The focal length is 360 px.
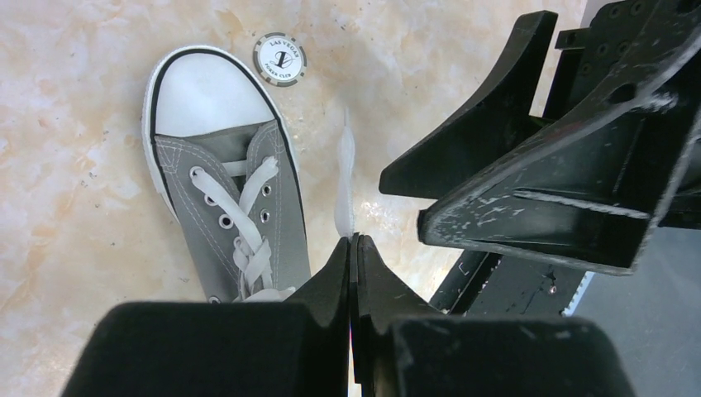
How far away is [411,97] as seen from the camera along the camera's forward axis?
31.9 centimetres

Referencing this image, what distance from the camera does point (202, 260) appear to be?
0.213 m

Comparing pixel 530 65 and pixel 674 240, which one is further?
pixel 674 240

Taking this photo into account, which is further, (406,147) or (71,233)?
(406,147)

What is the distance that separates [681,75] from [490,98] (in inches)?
2.89

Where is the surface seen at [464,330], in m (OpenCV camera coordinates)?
(0.010, 0.012, 0.033)

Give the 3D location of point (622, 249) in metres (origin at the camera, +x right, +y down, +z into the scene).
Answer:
(0.100, 0.019, 0.132)

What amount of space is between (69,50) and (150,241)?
128 mm

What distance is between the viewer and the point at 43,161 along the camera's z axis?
213 millimetres

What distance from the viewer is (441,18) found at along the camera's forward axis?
33.2 centimetres

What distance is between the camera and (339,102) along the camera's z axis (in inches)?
11.46

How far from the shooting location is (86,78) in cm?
22.1

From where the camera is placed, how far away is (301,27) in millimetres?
277

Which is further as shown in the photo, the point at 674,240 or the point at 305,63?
the point at 674,240

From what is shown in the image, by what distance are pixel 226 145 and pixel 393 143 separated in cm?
14.8

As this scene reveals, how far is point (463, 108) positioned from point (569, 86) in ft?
0.182

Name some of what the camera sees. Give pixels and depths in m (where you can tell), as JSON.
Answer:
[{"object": "lace", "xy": [346, 165]}, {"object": "poker chip", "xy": [279, 59], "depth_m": 0.268}]

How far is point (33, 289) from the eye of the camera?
21.1cm
